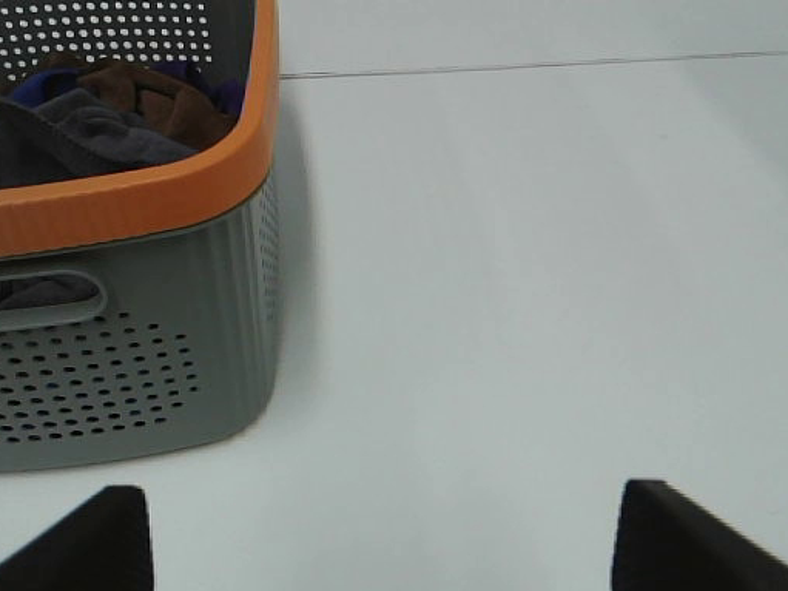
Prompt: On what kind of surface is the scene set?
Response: A plain white surface

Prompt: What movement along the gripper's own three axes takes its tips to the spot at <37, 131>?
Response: left by 17.9 centimeters, up by 2.9 centimeters and forward by 32.5 centimeters

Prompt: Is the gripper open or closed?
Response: Open

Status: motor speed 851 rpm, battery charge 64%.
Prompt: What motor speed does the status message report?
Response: 851 rpm

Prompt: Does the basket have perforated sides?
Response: Yes, the sides of the basket have many small holes.

